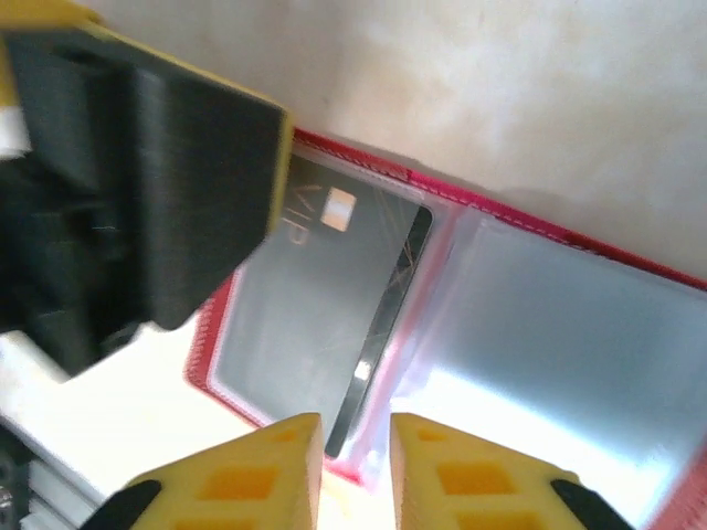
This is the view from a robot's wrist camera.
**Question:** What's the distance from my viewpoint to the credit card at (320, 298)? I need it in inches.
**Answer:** roughly 5.7 in

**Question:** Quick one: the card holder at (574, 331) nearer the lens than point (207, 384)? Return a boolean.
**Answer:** true

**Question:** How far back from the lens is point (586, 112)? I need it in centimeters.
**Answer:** roughly 10.2 cm

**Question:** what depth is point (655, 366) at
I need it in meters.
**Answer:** roughly 0.106 m

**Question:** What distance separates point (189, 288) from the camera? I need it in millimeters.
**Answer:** roughly 98 mm

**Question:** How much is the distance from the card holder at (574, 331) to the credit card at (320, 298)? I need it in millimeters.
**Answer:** roughly 76 mm

